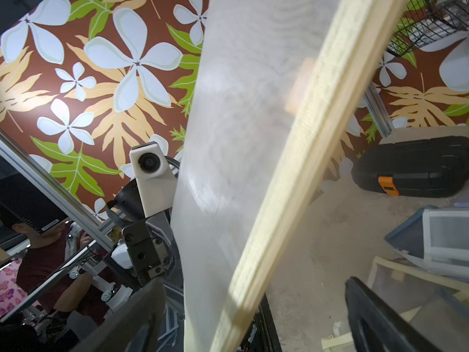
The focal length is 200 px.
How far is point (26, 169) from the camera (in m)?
0.56
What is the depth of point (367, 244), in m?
0.46
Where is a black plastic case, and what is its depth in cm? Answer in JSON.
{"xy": [424, 168], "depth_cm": 43.0}
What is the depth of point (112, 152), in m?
0.61
